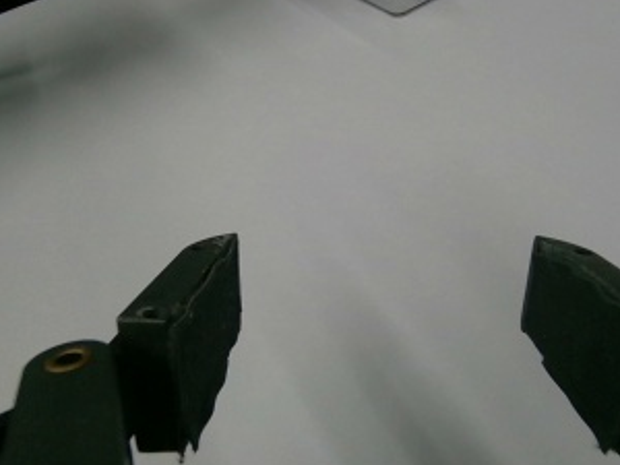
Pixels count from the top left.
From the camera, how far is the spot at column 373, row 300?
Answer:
It's 18.7 cm away.
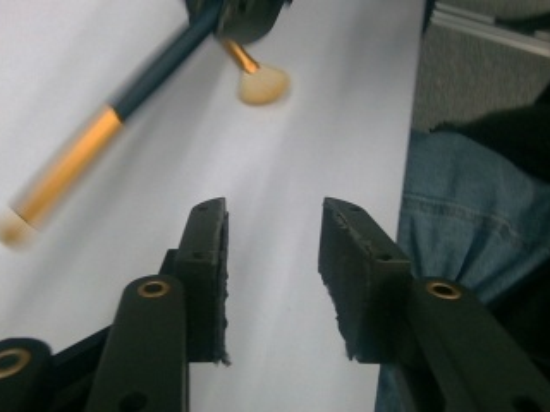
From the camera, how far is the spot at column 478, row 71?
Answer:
It's 115.9 cm away.
